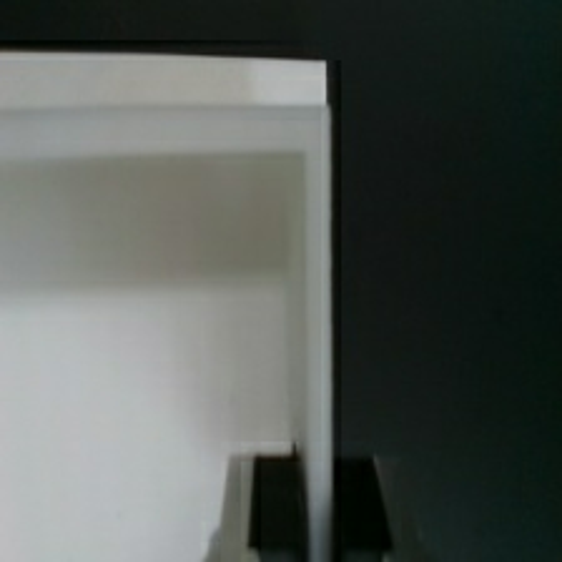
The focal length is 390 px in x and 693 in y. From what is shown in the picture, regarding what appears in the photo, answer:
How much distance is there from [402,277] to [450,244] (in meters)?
0.026

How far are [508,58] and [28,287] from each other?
0.217m

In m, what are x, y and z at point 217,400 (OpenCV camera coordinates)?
(-0.025, 0.025, 0.145)

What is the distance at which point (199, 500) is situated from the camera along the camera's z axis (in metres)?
0.148

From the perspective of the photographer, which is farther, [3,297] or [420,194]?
[420,194]

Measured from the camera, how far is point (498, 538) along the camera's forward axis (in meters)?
0.213

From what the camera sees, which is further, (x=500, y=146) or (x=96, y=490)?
(x=500, y=146)

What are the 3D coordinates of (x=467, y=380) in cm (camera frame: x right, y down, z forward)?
(9.4, 3.0, 20.5)

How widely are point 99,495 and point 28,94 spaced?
85 mm

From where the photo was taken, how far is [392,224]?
194 mm

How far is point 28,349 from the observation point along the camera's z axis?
0.137 m

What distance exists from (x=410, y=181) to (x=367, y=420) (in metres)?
0.070

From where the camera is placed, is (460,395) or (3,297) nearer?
(3,297)

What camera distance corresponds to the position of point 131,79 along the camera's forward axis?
0.474ft

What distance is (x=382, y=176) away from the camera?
0.192 m

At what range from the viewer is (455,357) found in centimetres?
20.4

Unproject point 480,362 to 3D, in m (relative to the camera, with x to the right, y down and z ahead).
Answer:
(0.101, 0.025, 0.206)

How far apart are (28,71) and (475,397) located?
0.705ft

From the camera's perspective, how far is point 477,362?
0.675ft

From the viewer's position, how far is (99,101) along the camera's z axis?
0.144 m

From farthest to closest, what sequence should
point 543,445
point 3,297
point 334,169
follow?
point 543,445 > point 334,169 > point 3,297

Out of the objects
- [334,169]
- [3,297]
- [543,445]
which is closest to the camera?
[3,297]

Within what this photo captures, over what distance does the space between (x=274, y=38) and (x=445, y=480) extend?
151 mm
